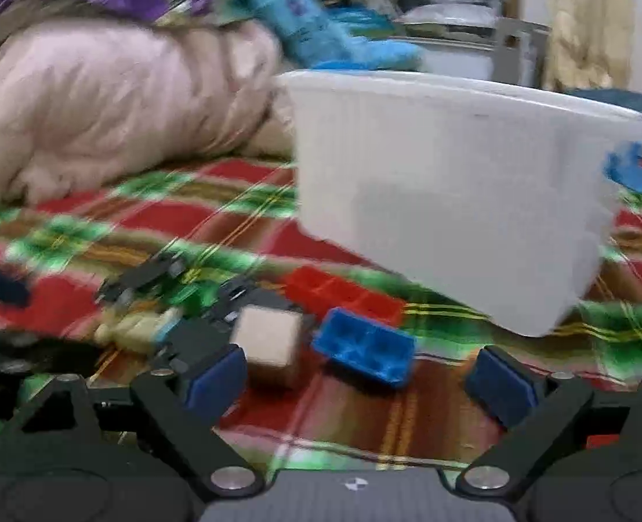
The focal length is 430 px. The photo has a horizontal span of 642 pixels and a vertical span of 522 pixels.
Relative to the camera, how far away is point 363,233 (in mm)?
328

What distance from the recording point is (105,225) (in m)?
0.393

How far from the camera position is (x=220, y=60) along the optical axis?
545mm

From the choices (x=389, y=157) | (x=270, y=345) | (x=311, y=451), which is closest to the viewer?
(x=311, y=451)

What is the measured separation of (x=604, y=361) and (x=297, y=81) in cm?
29.4

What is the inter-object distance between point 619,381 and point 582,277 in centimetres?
8.0

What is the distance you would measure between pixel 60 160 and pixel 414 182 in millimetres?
464

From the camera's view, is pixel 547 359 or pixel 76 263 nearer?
pixel 547 359

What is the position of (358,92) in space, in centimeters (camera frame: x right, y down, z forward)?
(2.4, -11.3, 27.7)

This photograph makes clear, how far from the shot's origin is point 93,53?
17.77 inches

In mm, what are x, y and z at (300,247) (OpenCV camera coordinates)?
(-17, -11, 355)

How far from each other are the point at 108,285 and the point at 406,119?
209 millimetres

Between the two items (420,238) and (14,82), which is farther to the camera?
(14,82)

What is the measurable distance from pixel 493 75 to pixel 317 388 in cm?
211.0

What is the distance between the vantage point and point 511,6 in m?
1.749

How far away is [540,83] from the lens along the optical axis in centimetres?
175.3

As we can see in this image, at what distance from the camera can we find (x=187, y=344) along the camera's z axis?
215 millimetres

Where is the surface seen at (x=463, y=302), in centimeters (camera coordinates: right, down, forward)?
(9.4, 2.8, 27.6)

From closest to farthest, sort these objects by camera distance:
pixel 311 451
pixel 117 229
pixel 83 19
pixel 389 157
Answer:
pixel 311 451 → pixel 389 157 → pixel 117 229 → pixel 83 19

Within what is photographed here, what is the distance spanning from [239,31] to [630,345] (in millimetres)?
602

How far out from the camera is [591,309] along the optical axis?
0.877 ft

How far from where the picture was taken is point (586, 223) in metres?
0.209

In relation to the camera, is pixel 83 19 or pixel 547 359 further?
pixel 83 19
